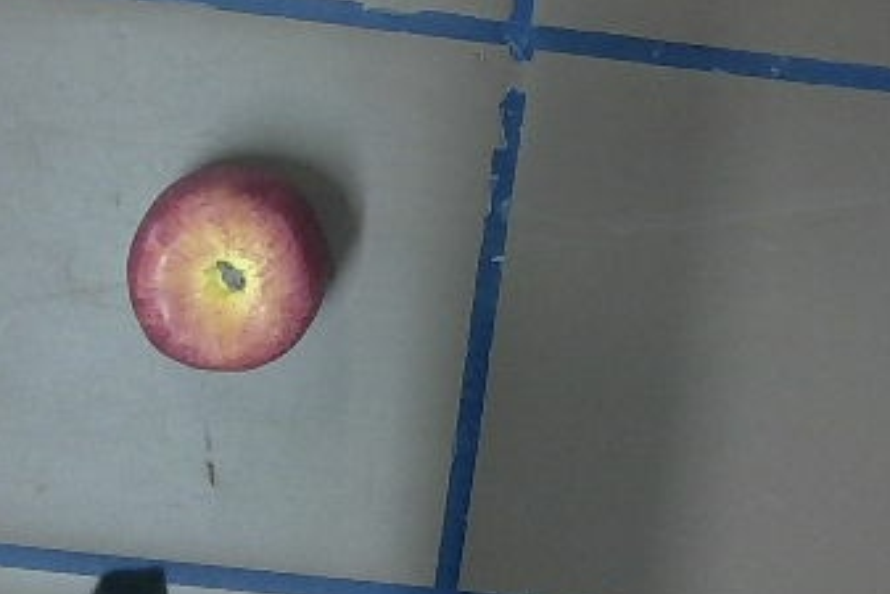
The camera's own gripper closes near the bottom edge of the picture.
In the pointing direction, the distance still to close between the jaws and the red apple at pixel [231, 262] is 0.27 m.
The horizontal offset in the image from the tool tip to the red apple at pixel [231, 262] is 0.09 m to the left.
